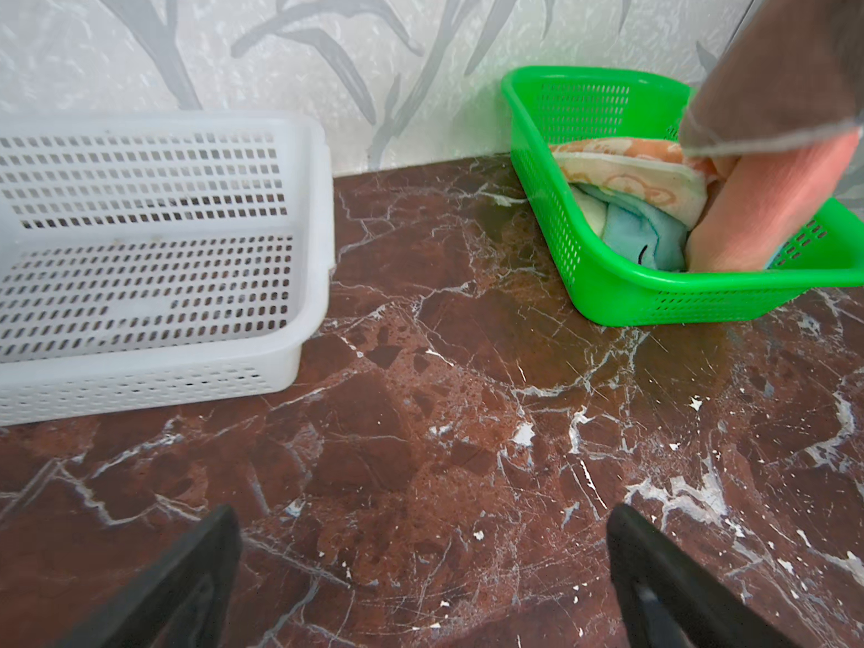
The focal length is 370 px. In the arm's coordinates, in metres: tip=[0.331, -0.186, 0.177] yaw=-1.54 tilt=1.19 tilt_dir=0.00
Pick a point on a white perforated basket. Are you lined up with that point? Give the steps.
White perforated basket: at (114, 253)
Going straight down, the gripper lands at: (398, 610)
Gap right in the image: about -0.288 m
Gap up in the image: about 0.266 m
Image right, in the arm's axes = (cos(yaw), sin(yaw)) = (cos(-1.54), sin(-1.54)) = (0.031, -1.000)
Image up, in the arm's axes = (-sin(yaw), cos(yaw)) = (1.000, 0.031)
Move = gap right * image right + gap up * image up = -0.288 * (0.031, -1.000) + 0.266 * (1.000, 0.031) = (0.257, 0.296) m
New position = tip + move = (0.331, -0.186) + (0.257, 0.296) = (0.588, 0.110) m
Distance to move = sqrt(0.257^2 + 0.296^2) = 0.392 m
Lined up (within 0.02 m)? 0.392 >= 0.02, so no
